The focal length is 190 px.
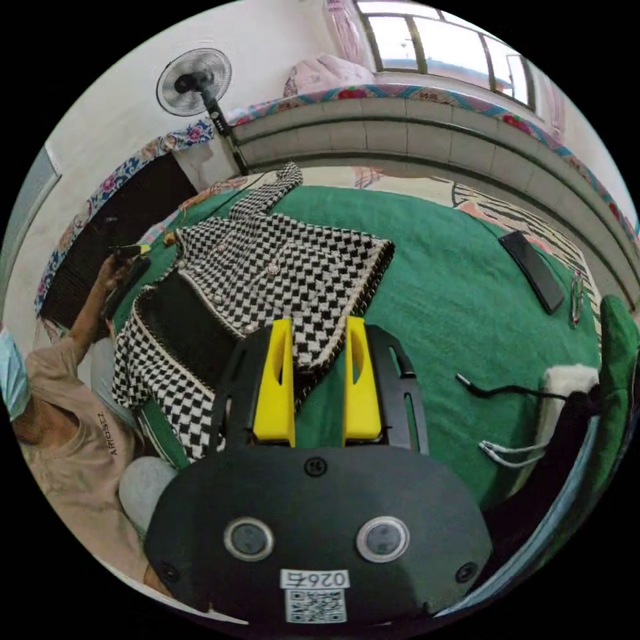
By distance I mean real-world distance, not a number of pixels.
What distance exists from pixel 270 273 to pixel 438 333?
32.2cm

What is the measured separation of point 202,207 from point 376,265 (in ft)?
3.124

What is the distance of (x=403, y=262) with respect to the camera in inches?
12.35

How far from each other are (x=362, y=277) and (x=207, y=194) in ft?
3.642

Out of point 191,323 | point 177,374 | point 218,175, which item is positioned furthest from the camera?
point 218,175

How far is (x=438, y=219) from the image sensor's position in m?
0.333

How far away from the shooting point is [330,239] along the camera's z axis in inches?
14.13

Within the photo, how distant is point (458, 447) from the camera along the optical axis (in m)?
0.175

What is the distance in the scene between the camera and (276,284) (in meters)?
0.340

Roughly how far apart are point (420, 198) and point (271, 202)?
42.3 cm

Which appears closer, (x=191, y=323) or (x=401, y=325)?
(x=401, y=325)

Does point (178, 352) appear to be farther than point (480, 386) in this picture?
Yes

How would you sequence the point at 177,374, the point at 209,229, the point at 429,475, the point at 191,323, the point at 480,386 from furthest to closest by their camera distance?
1. the point at 209,229
2. the point at 191,323
3. the point at 177,374
4. the point at 480,386
5. the point at 429,475

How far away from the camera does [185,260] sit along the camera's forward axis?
47.3 centimetres

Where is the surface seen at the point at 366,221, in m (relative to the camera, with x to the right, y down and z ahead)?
(0.102, -0.231, 0.378)

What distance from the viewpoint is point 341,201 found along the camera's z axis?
43.4cm

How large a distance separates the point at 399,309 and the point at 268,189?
61.6cm

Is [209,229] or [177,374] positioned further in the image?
[209,229]

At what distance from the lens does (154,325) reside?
0.376m

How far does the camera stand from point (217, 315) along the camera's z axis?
13.21 inches

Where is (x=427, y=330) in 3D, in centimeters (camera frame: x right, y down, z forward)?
(15.9, 1.0, 25.4)

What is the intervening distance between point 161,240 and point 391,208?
1.103 metres

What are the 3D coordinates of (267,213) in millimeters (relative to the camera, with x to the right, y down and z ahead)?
(-160, -326, 485)
